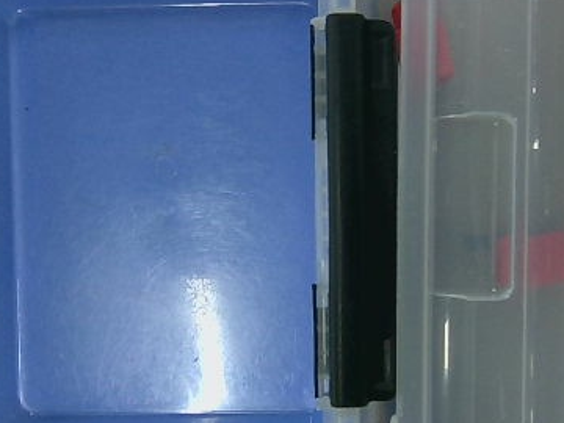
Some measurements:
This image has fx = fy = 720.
Measured from the camera, point x=162, y=348 is 51.4 cm away.
Comparing point x=169, y=108 and point x=323, y=301, the smaller distance from the camera belongs to point x=323, y=301.
Along the camera's viewing axis, point x=221, y=347 is 51.0 cm out.
Seen from the camera, point x=238, y=415 lies further off than point x=345, y=14 by about 17.8 cm.
Point x=243, y=213 has a depth from the camera of 50.9 cm.
